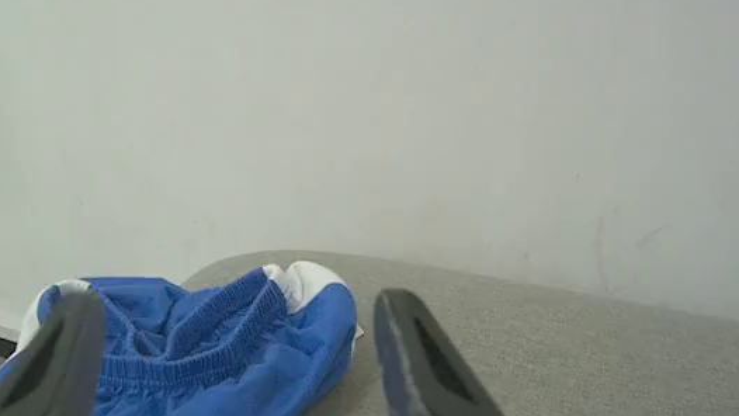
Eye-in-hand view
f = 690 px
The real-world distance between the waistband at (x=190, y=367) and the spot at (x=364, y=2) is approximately 36.9cm.
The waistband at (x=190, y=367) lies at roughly 31.2cm from the camera.
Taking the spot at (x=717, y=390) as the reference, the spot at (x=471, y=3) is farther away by 17.8cm.
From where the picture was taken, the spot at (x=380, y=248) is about 69.1cm away.
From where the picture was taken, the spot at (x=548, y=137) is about 58.4cm away.
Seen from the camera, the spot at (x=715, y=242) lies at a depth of 58.0cm.
